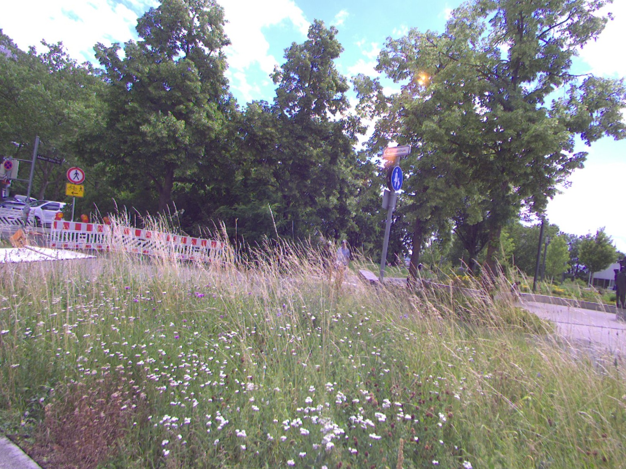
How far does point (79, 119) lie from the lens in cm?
1656

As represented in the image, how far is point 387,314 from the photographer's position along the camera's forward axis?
5.71m

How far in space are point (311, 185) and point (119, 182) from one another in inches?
414

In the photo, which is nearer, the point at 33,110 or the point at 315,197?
the point at 315,197

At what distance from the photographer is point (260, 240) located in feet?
54.1

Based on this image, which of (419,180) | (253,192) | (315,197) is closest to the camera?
(419,180)

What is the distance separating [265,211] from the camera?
15760mm

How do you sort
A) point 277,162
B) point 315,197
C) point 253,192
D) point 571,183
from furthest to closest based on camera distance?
point 571,183 > point 253,192 > point 315,197 > point 277,162

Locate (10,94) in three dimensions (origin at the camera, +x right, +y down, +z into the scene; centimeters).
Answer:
(-2325, -1032, 3138)

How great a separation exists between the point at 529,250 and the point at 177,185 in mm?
66709

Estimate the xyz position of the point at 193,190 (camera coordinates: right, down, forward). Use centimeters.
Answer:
(-594, -211, 1967)

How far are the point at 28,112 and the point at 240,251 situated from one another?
80.5 ft

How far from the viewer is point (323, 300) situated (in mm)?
5118

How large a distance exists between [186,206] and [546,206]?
16.8 meters

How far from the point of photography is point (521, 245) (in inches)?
2923

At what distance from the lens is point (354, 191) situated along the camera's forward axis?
1901cm

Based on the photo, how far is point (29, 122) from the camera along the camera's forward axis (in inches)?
1185

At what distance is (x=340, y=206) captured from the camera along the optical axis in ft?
67.4

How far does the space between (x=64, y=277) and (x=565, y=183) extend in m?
27.2

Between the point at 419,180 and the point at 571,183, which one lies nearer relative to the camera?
the point at 419,180

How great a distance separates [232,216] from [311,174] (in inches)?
189

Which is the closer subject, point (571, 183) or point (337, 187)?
point (337, 187)

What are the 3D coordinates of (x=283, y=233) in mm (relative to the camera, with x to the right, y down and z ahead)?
(-1346, -48, 18082)
